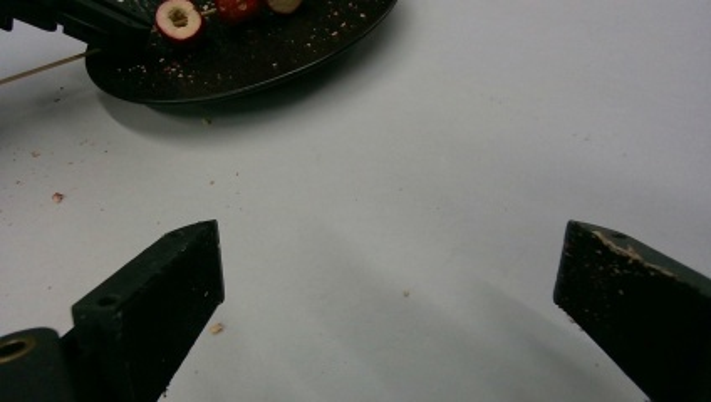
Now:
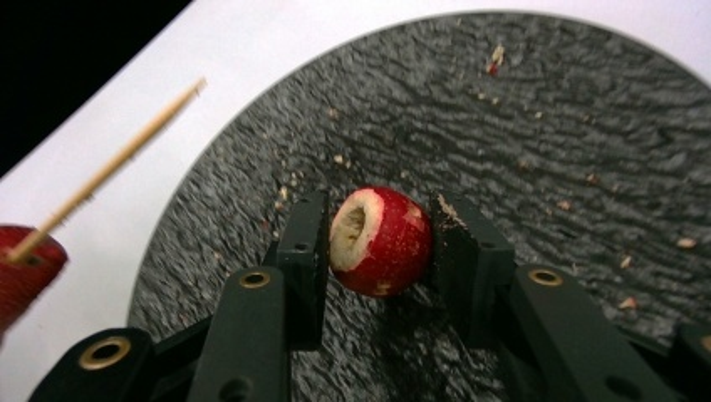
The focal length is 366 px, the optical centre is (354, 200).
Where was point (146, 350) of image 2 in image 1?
on the gripper
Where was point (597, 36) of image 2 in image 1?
out of view
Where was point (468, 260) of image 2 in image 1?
on the gripper
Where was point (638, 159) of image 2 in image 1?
out of view
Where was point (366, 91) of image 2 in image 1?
out of view
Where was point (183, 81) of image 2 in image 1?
out of view
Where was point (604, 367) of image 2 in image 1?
on the gripper
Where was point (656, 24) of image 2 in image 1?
out of view
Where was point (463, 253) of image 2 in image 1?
on the gripper
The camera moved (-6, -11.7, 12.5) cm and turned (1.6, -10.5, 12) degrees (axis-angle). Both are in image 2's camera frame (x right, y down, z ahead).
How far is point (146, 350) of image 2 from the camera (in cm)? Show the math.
In image 1: it moves with the camera, so can't triangulate
Depth ≈ 5.5 cm
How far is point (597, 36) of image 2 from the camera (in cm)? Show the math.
In image 1: out of view, so can't triangulate
Depth ≈ 12.4 cm
